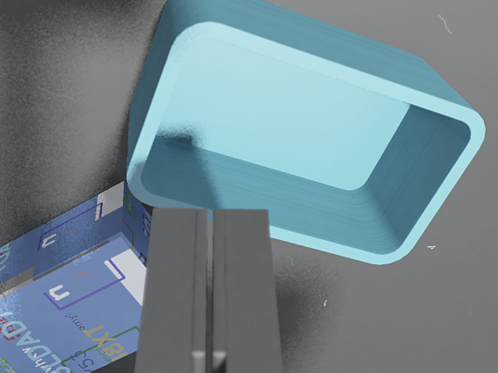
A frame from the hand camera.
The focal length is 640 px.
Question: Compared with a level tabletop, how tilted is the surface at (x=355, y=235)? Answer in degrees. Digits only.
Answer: 90

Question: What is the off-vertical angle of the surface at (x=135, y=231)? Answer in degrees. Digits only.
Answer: 0

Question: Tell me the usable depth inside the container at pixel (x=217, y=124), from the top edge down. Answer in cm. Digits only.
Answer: 3.1

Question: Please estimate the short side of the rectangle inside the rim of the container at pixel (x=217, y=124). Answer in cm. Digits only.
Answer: 4.1

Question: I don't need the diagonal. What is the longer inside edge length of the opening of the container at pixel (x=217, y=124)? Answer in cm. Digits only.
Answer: 7.1

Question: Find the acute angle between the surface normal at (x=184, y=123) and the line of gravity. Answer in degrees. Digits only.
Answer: 0

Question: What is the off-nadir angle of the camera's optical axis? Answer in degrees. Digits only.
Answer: 33

